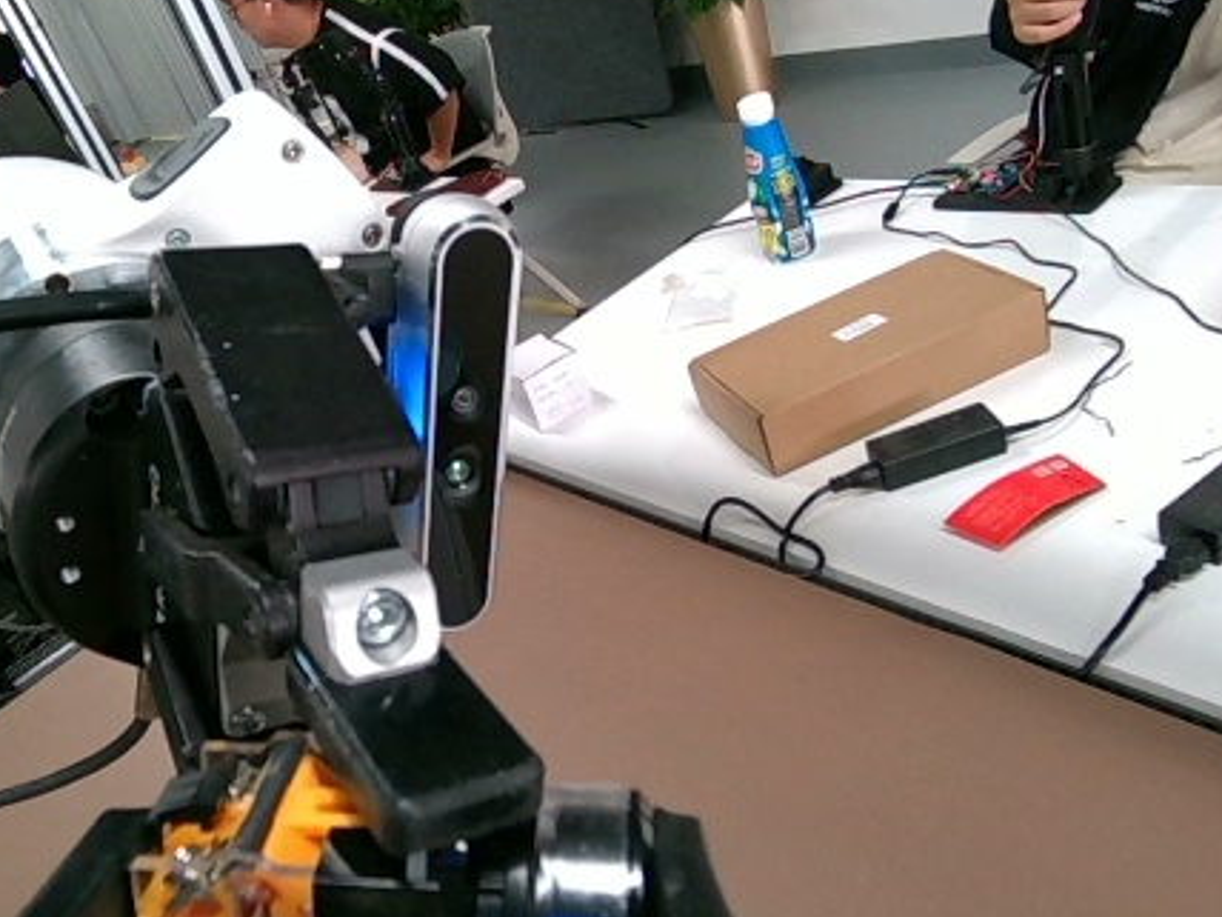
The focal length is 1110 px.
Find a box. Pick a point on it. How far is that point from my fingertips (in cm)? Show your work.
Where the fingertips would meet: pixel (405, 866), depth ≈ 16.4 cm
Box: pixel (866, 358), depth ≈ 104.1 cm
Ahead = object depth − fingertip depth = 104.1 − 16.4 = 87.7 cm
Right of the fingertips ≈ 37.7 cm
Down from the fingertips ≈ -16.0 cm
Straight-line distance = √(ahead² + right² + down²) = √(87.7² + 37.7² + (-16.0)²) = 96.8 cm
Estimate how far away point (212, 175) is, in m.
0.270
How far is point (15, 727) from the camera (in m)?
1.165
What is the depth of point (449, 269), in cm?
22.3
